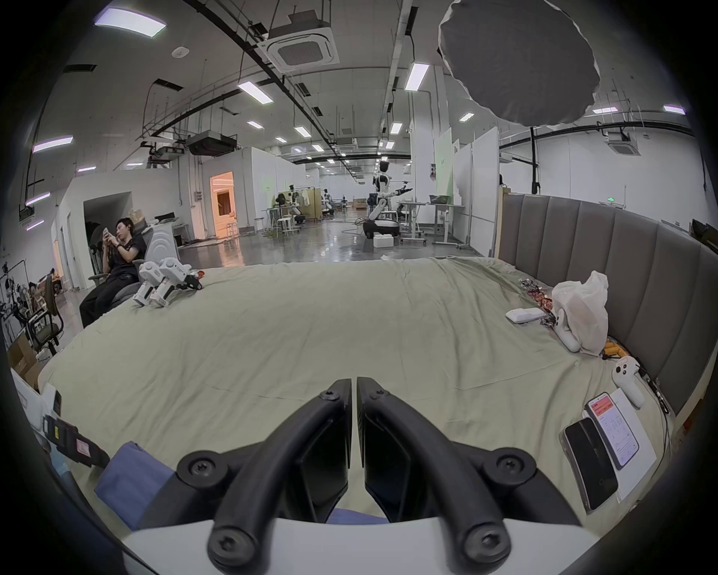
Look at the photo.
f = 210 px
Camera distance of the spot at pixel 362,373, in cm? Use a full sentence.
The z-distance from the camera to the spot at pixel 362,373 is 35.7 cm.
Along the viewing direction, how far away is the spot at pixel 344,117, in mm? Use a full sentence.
The spot at pixel 344,117 appears at a camera distance of 5861 mm.
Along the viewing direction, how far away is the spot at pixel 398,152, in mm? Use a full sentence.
The z-distance from the camera to the spot at pixel 398,152 is 6130 mm.
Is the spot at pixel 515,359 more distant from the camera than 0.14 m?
Yes.
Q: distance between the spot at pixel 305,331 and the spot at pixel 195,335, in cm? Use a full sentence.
Taking depth into account, the spot at pixel 305,331 and the spot at pixel 195,335 are 31.4 cm apart.
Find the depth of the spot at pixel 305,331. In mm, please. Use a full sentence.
Looking through the camera, the spot at pixel 305,331 is about 479 mm away.
